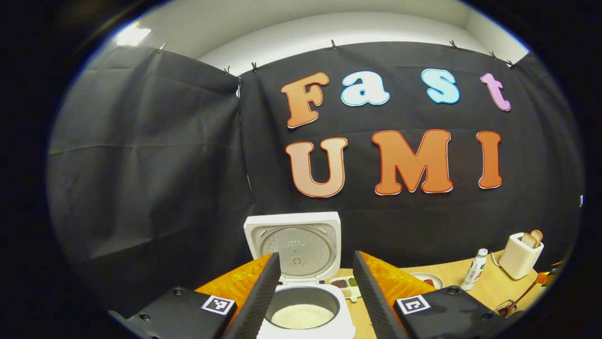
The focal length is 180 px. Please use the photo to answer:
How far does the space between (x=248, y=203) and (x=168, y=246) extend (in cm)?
58.6

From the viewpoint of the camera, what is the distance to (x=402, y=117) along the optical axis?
26.32 inches

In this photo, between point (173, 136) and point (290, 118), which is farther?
point (290, 118)

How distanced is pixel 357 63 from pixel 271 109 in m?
0.56

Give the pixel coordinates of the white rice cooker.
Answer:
(306, 338)

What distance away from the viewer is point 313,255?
1.371 ft

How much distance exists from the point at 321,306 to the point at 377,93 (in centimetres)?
97.3

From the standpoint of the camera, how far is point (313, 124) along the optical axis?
0.88m

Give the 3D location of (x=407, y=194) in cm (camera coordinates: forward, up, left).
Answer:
(66.0, -11.2, -45.1)

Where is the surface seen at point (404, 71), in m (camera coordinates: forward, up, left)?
(0.649, 0.564, -0.488)

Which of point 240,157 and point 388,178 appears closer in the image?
point 388,178

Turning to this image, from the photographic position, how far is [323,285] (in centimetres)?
41.2

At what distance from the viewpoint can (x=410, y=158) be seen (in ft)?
2.14

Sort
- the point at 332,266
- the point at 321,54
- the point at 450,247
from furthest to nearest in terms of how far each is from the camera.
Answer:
the point at 321,54, the point at 450,247, the point at 332,266

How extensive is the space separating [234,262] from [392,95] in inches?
48.80

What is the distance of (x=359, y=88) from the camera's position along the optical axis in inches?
29.85

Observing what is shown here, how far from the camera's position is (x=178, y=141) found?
656 millimetres

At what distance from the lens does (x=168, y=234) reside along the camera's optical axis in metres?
0.51
